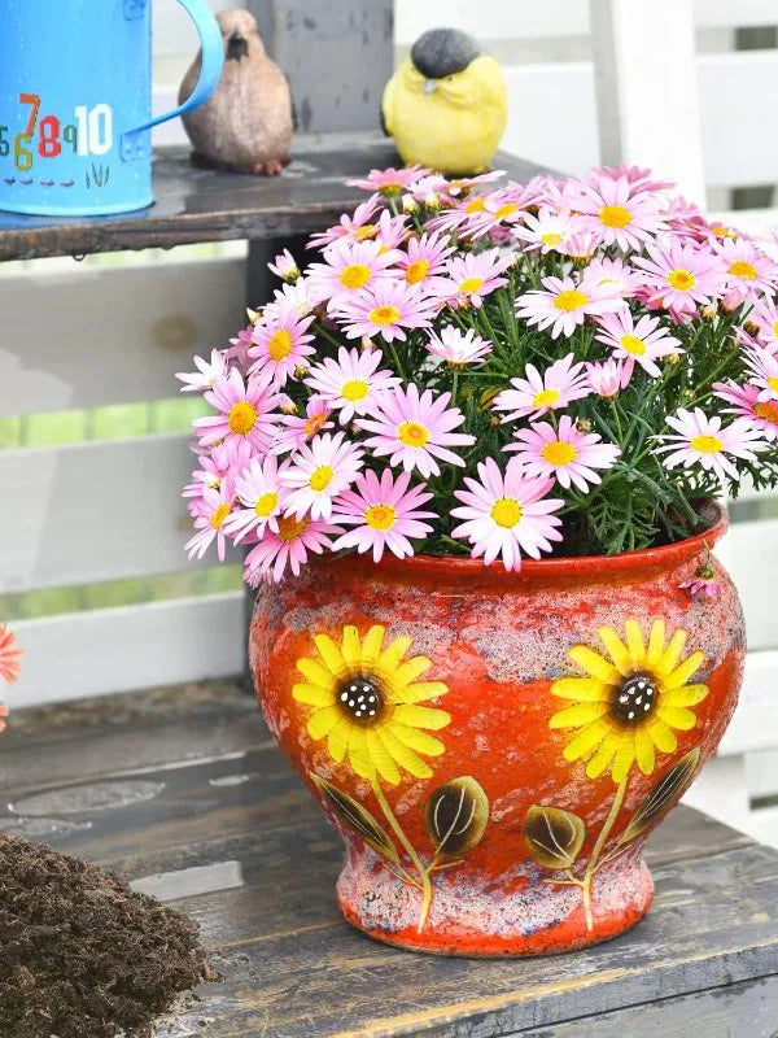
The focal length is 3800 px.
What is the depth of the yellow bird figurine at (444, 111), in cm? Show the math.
Endpoints: (448, 27), (448, 176)
Physical size ~ 6.7 cm
Size in pixels = 176 - 27 = 149 px
Depth = focal length * physical size / size in pixels = 3800 * 6.7 / 149 = 170.9 cm
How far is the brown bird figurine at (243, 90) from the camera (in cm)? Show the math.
Endpoints: (231, 8), (256, 175)
Physical size ~ 7.6 cm
Size in pixels = sqrt((256 - 231)**2 + (175 - 8)**2) = 169 px
Depth = focal length * physical size / size in pixels = 3800 * 7.6 / 169 = 170.9 cm
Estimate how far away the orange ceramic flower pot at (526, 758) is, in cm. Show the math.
Endpoints: (249, 668), (744, 668)
Physical size ~ 19.8 cm
Size in pixels = 744 - 249 = 495 px
Depth = focal length * physical size / size in pixels = 3800 * 19.8 / 495 = 152.0 cm
